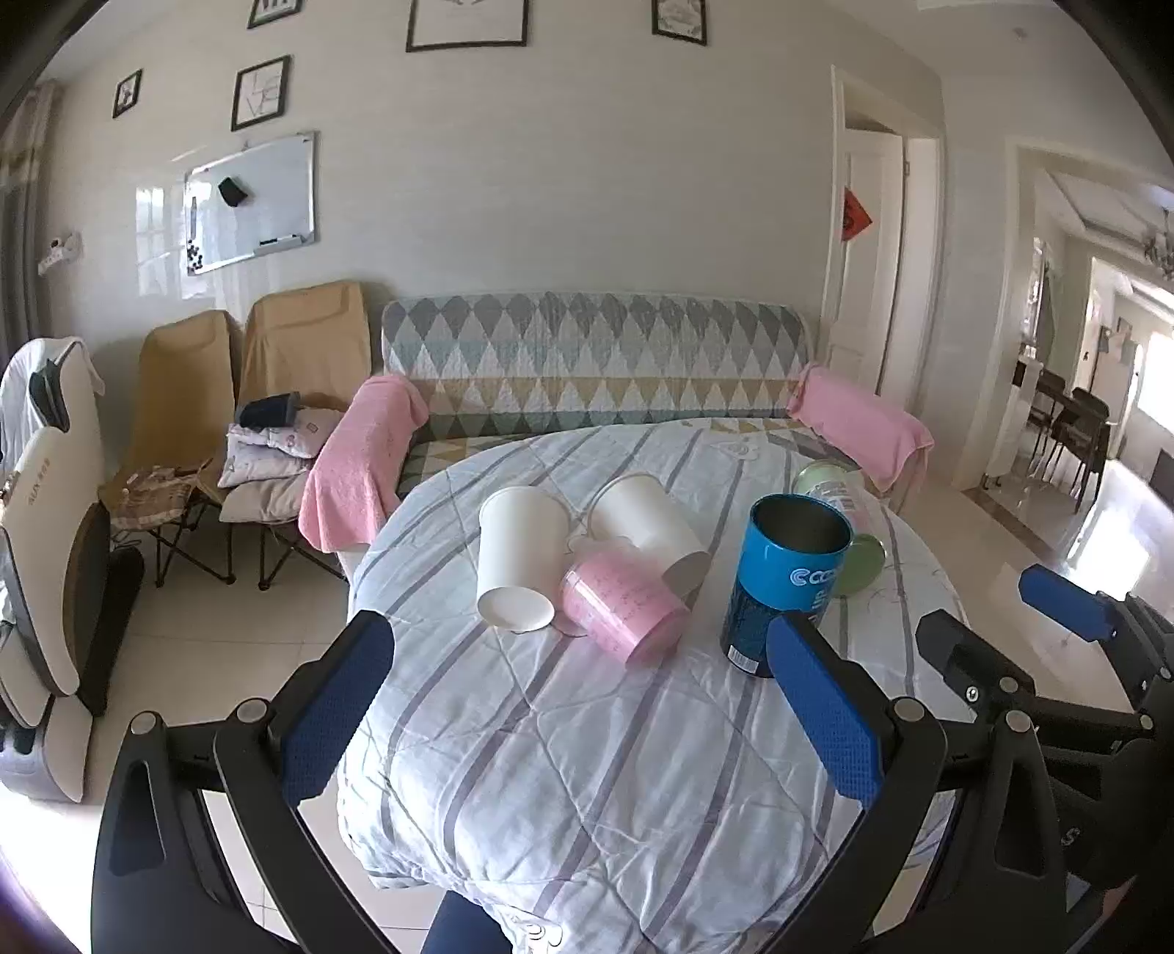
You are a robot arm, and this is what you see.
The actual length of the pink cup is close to 8.2 centimeters.
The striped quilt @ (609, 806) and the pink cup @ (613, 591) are 12.7 centimeters apart.
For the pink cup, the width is 5.7 centimeters.
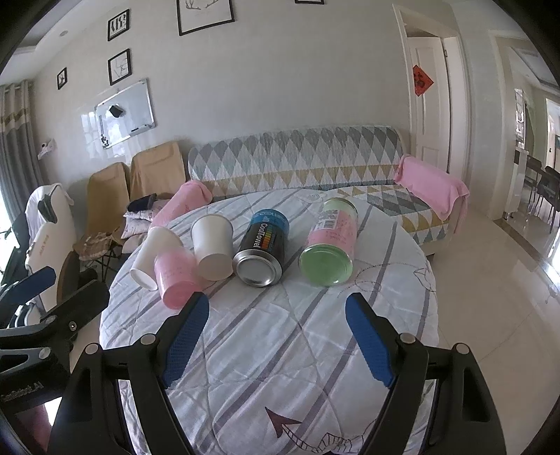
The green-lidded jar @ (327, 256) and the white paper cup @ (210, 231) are 16.9 centimeters apart.
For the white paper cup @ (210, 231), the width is 5.6 centimeters.
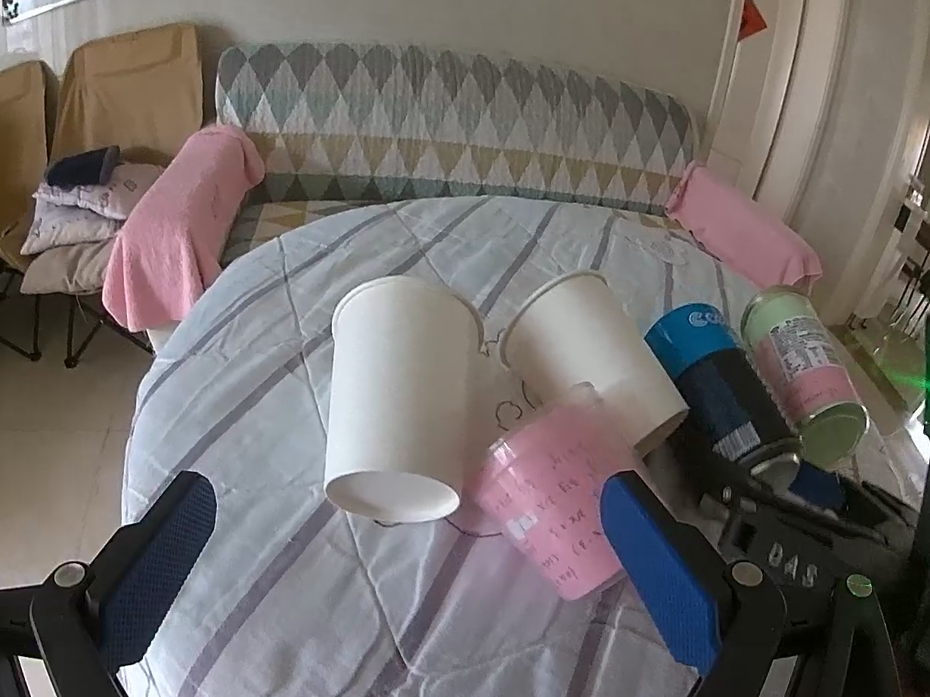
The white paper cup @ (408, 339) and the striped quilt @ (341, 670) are 12.9 centimeters apart.
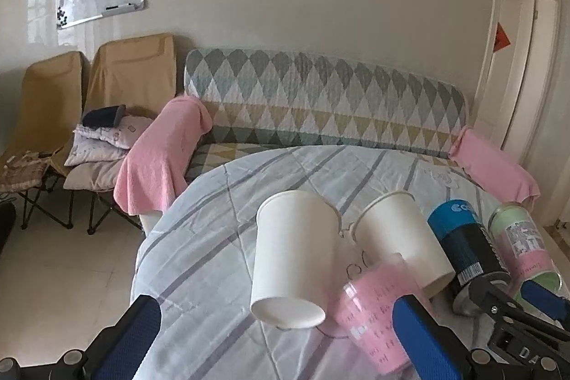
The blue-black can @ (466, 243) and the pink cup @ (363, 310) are 13.3 centimeters apart.
